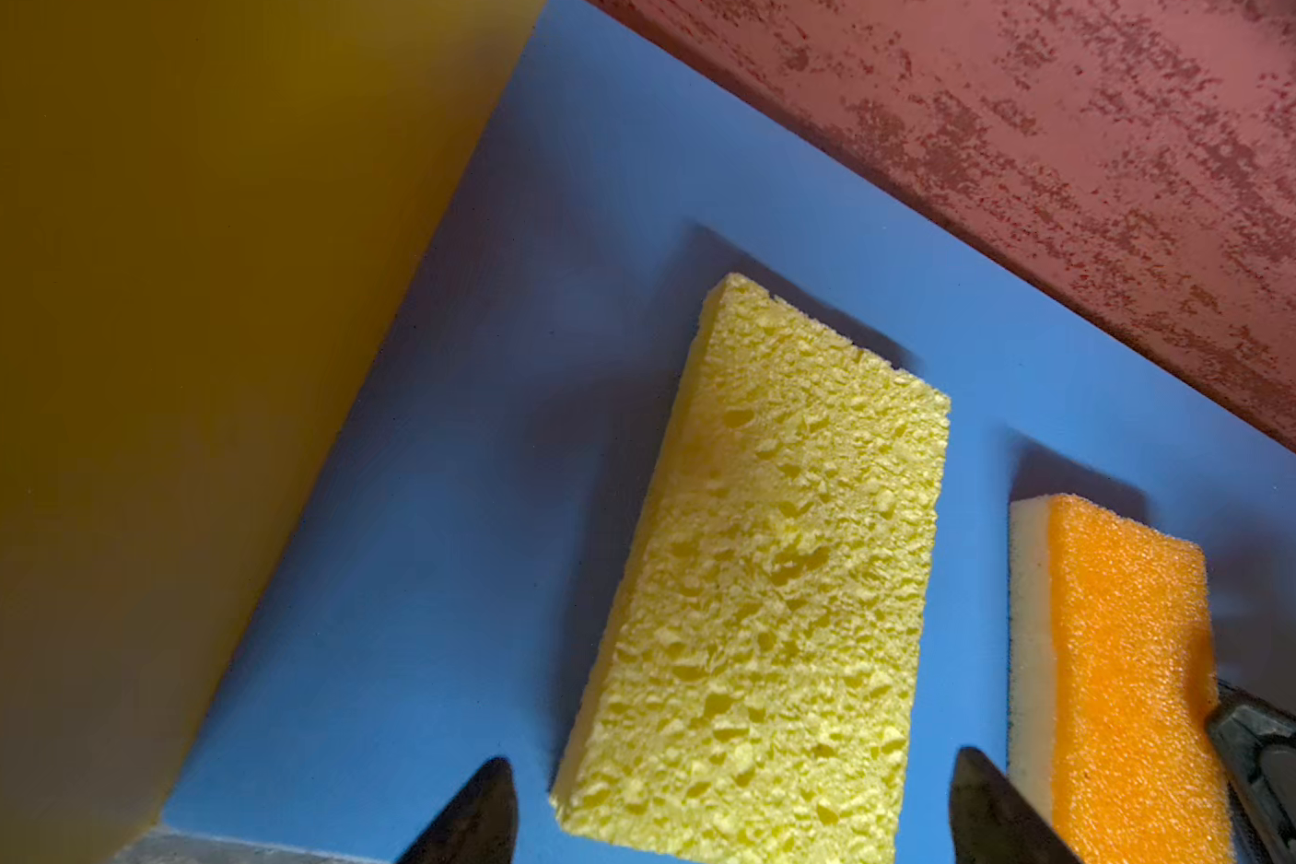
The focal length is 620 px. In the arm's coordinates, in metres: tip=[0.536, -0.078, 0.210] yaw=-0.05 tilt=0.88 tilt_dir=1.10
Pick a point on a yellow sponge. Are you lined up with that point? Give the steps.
Yellow sponge: at (737, 741)
Going straight down, the gripper lands at: (661, 752)
Error right in the image ≈ 0.017 m
Error up in the image ≈ 0.001 m
Image right, in the arm's axes = (cos(yaw), sin(yaw)) = (cos(-0.05), sin(-0.05)) = (0.999, -0.050)
Image up, in the arm's axes = (-sin(yaw), cos(yaw)) = (0.050, 0.999)
Move = error right × image right + error up × image up = 0.017 × (0.999, -0.050) + 0.001 × (0.050, 0.999) = (0.017, 0.000) m
New position = tip + move = (0.536, -0.078) + (0.017, 0.000) = (0.553, -0.078) m
Length of the move = √(0.017² + 0.000²) = 0.017 m
Lined up (within 0.02 m)? 0.017 < 0.02, so yes
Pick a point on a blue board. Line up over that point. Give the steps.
Blue board: at (412, 663)
Going straight down, the gripper lands at: (661, 752)
Error right in the image ≈ -0.047 m
Error up in the image ≈ 0.016 m
Image right, in the arm's axes = (cos(yaw), sin(yaw)) = (cos(-0.05), sin(-0.05)) = (0.999, -0.050)
Image up, in the arm's axes = (-sin(yaw), cos(yaw)) = (0.050, 0.999)
Move = error right × image right + error up × image up = -0.047 × (0.999, -0.050) + 0.016 × (0.050, 0.999) = (-0.046, 0.018) m
New position = tip + move = (0.536, -0.078) + (-0.046, 0.018) = (0.490, -0.060) m
Length of the move = √((-0.046)² + 0.018²) = 0.049 m
Lined up before the move (within 0.02 m)? 0.049 ≥ 0.02, so no
